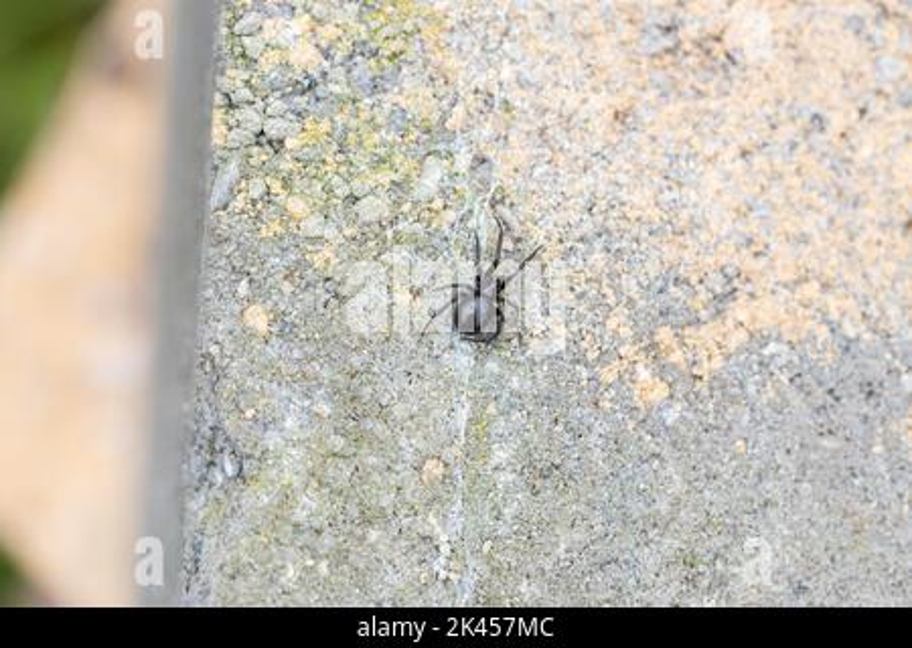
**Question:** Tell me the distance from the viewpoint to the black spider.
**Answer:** The depth at the black spider is 12.4 inches.

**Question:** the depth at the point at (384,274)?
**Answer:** By my estimate, the point at (384,274) is 12.4 inches from the camera.

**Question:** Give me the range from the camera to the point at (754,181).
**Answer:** Relative to the camera, the point at (754,181) sits at a depth of 12.7 inches.

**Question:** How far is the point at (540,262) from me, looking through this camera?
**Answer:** The point at (540,262) lies at roughly 12.5 inches from the camera.

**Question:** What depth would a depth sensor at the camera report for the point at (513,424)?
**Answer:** The camera is separated from the point at (513,424) by 12.4 inches.

